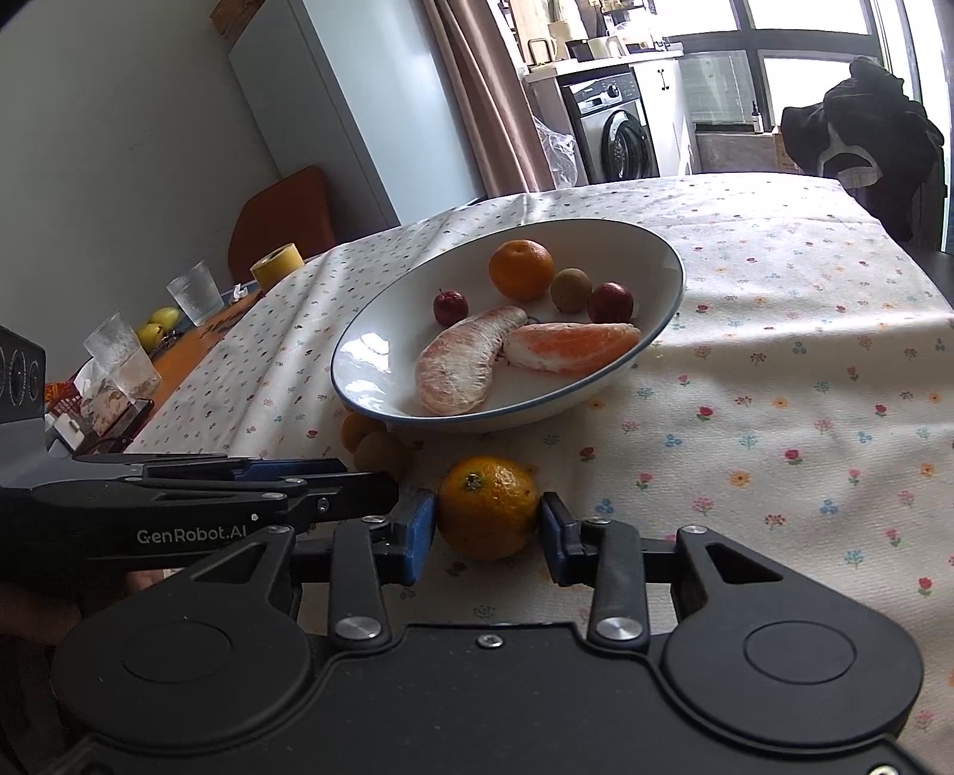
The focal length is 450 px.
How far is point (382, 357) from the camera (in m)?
0.276
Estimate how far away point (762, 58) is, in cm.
160.7
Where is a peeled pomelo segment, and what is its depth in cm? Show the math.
Location: (561, 348)
Edges: (572, 322), (572, 374)
Size in pixels = 374 - 322 = 52 px
Physical size: about 2.5 cm
Distance = focal length * physical size / size in pixels = 450 * 2.5 / 52 = 21.6 cm
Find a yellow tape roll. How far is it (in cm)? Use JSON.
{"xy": [279, 262], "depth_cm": 58.9}
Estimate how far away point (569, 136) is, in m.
1.373
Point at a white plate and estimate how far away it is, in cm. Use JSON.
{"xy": [375, 353], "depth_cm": 27.5}
